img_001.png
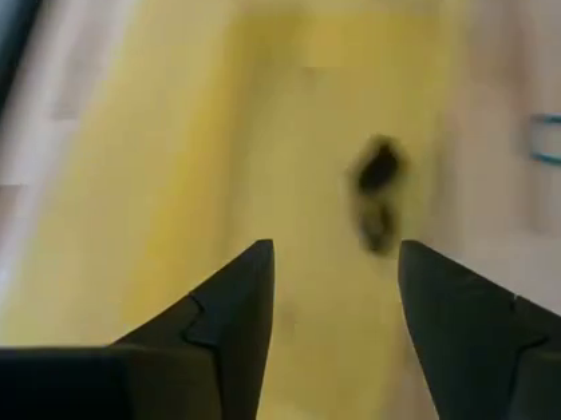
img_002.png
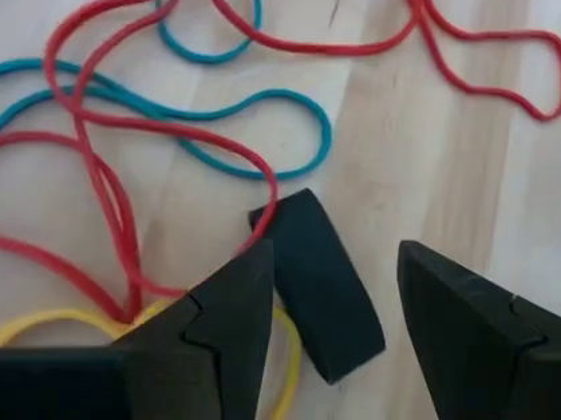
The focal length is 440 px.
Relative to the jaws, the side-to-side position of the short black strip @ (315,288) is 0.5 centimeters to the left.
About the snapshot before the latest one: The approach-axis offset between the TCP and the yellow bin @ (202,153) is 17.8 centimeters.
